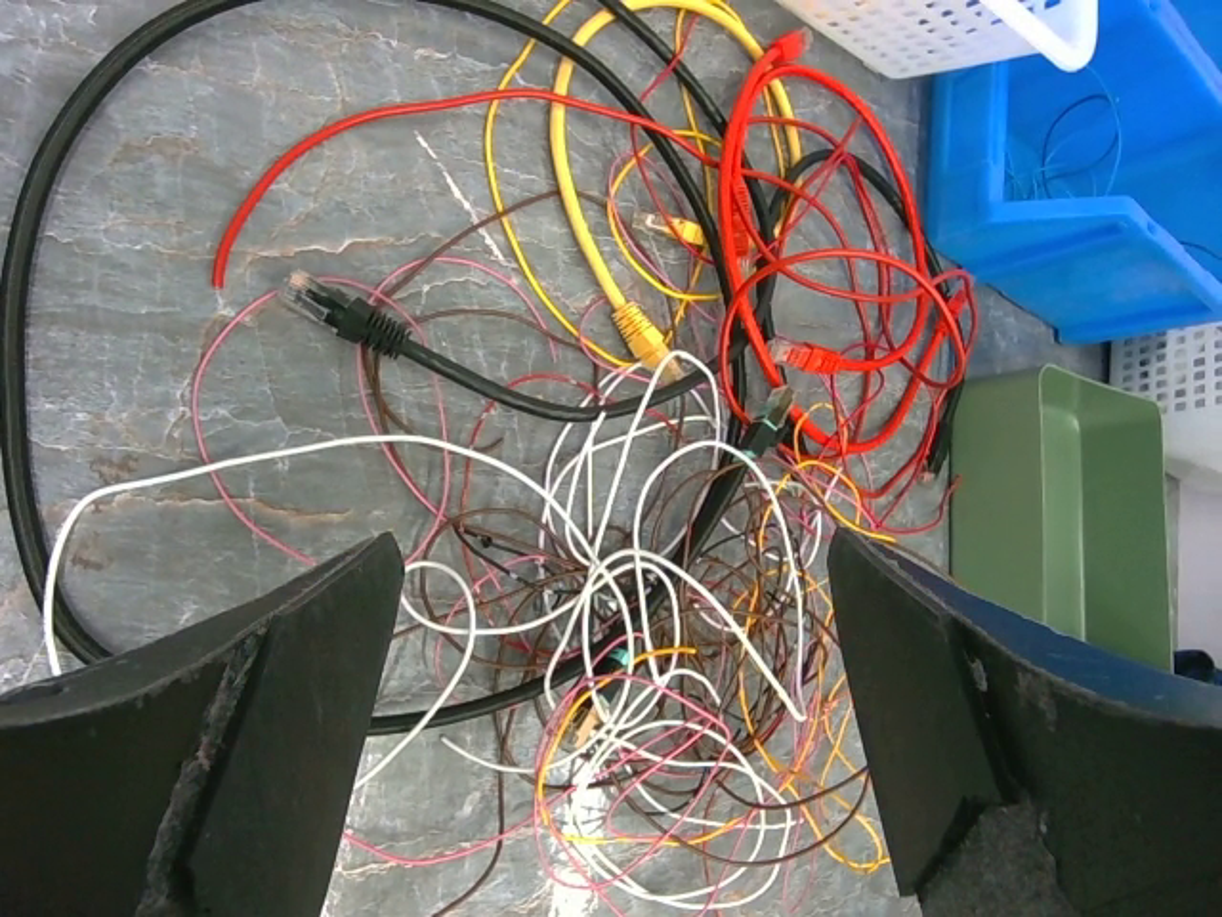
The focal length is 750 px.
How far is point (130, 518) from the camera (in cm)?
22.4
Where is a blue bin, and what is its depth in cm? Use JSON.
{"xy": [1075, 182], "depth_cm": 59.2}
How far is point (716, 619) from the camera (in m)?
0.35
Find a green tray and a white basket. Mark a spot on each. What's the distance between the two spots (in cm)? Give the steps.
Green tray: pixel (1058, 507), depth ≈ 55.6 cm
White basket: pixel (902, 39), depth ≈ 40.5 cm
Difference across the image ≈ 31.7 cm
Depth difference = 55.6 - 40.5 = 15.1 cm
Straight-line distance = sqrt(difference across the image^2 + depth difference^2) = sqrt(31.7^2 + 15.1^2) = 35.1 cm
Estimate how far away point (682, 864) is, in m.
0.34
